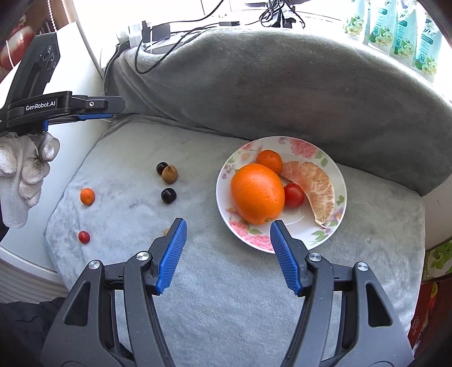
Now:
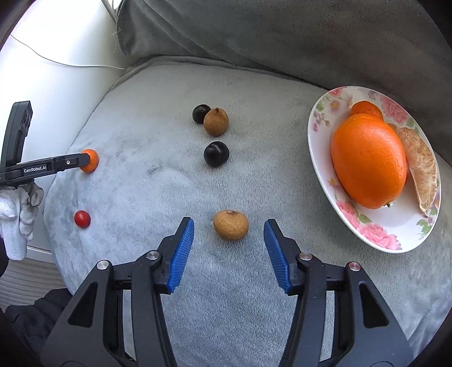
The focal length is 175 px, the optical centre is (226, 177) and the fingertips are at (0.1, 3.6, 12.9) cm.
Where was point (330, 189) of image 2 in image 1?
[226, 214]
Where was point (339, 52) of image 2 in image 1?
[252, 113]
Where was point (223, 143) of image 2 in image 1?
[172, 189]
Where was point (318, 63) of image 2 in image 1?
[240, 123]
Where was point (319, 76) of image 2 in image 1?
[244, 132]
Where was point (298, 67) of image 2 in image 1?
[227, 126]
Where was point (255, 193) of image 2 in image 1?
[189, 219]
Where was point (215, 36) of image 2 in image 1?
[172, 105]
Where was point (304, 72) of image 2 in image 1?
[233, 130]
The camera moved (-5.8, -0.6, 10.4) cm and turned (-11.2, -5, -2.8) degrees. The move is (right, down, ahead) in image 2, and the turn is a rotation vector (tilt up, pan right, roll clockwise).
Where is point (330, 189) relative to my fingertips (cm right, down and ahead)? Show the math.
Match in image 1: (226, 214)
Lens distortion: too large to triangulate
Depth by eye ~ 11.1 cm
Right of the camera ~ 7.5 cm
Down from the camera ~ 0.8 cm
From the fingertips = (right, down, depth) - fingertips = (7.5, 0.8, 11.1) - (0.1, 3.6, 12.9) = (7.4, -2.8, -1.8) cm
If I closed now, would that point be between the fingertips? no
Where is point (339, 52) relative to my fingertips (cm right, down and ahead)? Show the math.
Match in image 1: (252, 113)
Lens distortion: too large to triangulate
Depth by eye ~ 12.4 cm
Right of the camera ~ 12.5 cm
Down from the camera ~ -14.0 cm
From the fingertips = (right, down, depth) - fingertips = (12.5, -14.0, 12.4) - (0.1, 3.6, 12.9) = (12.4, -17.6, -0.5) cm
If I closed now, would that point be between the fingertips? no
